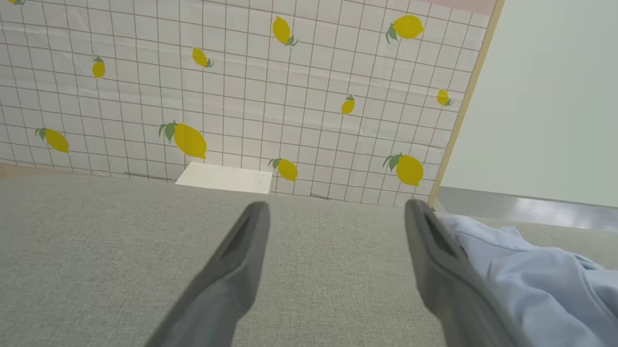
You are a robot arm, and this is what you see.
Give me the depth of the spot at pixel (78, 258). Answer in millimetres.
It's about 279 millimetres away.
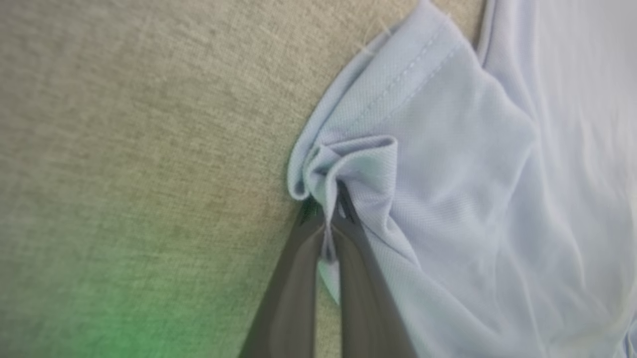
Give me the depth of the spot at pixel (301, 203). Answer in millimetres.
It's about 90 millimetres away.
